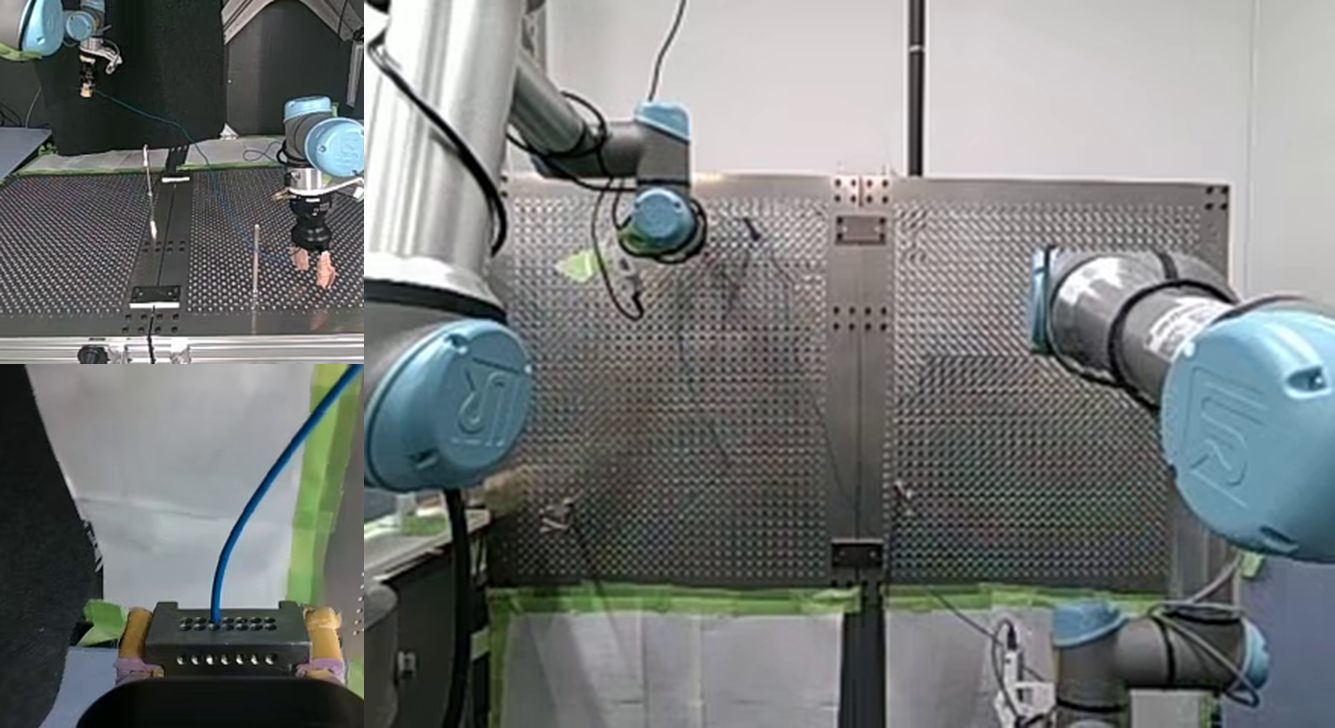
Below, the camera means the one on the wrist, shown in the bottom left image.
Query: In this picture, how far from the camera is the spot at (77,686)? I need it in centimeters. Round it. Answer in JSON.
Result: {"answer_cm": 74}
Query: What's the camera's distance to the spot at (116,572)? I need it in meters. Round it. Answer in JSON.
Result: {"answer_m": 0.65}
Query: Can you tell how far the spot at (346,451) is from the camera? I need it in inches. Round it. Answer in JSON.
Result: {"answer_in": 16}
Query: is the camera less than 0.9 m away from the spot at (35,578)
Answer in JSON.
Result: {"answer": true}
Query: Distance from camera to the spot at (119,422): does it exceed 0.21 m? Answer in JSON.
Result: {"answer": true}
